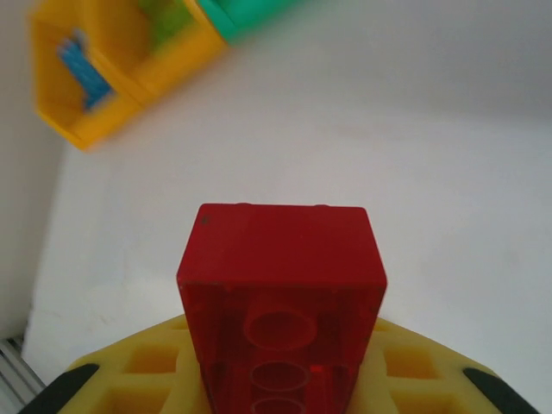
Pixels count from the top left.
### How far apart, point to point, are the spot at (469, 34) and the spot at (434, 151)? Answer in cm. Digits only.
8.2

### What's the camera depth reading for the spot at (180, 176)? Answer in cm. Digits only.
36.4

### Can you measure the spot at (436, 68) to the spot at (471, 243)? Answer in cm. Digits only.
12.4

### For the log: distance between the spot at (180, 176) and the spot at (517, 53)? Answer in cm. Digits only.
30.3

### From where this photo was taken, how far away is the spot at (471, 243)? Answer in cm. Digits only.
21.8

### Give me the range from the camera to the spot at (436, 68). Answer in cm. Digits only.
23.8

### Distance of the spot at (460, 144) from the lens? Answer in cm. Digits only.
22.6

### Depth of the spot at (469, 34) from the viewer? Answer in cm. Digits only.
22.8

